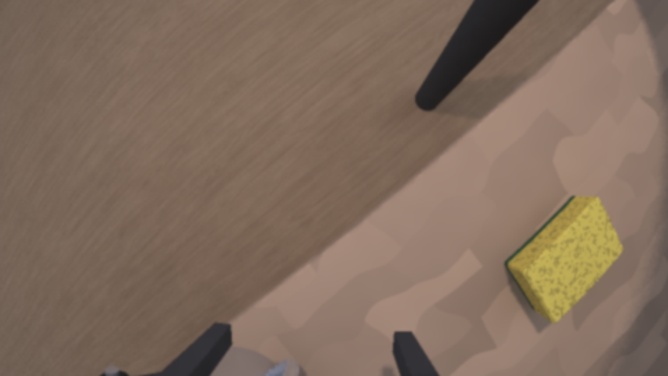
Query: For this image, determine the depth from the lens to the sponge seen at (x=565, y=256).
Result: 0.21 metres
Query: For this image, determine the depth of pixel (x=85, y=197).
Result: 1.26 metres
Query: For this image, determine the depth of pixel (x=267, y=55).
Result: 1.21 metres
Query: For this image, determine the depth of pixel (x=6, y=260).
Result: 1.31 metres
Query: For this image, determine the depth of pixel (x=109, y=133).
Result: 1.25 metres
